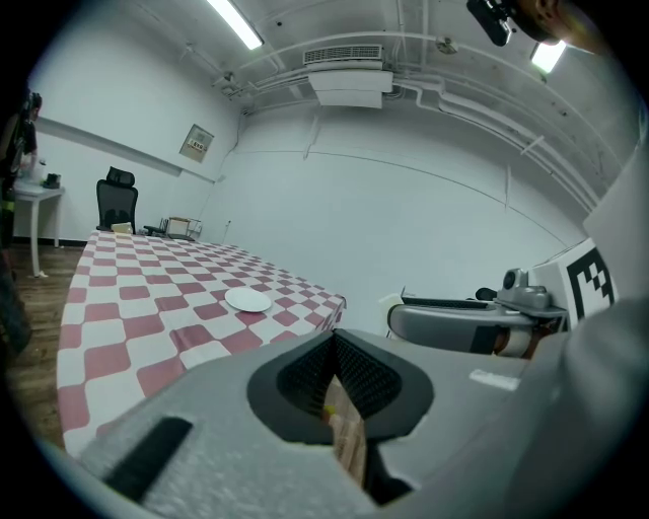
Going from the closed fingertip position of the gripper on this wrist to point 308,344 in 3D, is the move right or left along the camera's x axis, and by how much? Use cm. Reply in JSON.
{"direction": "left", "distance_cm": 2.1}

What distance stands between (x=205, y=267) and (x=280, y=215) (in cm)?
147.2

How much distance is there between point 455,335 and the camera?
8.3 cm

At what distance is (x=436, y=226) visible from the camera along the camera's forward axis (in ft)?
4.541

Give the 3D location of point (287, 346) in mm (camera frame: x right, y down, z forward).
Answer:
(-26, 55, 86)

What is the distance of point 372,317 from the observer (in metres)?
1.550

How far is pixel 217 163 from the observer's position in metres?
2.189

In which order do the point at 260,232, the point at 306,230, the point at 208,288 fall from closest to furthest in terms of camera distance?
the point at 208,288, the point at 306,230, the point at 260,232

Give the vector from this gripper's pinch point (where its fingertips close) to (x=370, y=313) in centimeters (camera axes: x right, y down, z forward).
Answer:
(43.7, 54.9, 144.7)

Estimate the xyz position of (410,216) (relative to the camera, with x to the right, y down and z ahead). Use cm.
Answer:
(84.8, -43.1, 146.9)

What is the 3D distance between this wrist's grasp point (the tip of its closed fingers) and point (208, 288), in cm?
52.1

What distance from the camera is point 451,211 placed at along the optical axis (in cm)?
133.6

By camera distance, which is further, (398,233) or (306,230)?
(306,230)

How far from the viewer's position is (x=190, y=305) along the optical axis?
31.1 centimetres

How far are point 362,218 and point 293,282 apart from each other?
1.115 meters

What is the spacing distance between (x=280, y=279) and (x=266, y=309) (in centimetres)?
35.2

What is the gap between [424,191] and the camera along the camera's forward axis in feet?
4.686

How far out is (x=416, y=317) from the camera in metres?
0.105

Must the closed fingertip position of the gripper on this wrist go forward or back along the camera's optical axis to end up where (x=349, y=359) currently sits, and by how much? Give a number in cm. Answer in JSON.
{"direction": "back", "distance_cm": 2.2}

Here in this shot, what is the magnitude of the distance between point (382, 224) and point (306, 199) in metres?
0.958

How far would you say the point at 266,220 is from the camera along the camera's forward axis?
6.473 ft

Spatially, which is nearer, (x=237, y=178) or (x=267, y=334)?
(x=267, y=334)

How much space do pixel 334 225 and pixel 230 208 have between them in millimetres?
1785

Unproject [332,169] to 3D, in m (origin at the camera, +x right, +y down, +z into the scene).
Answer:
(0.038, -1.084, 1.741)

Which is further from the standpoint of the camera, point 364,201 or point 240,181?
point 240,181

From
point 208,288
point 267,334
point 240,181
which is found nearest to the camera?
point 267,334

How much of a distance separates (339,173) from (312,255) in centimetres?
104.1
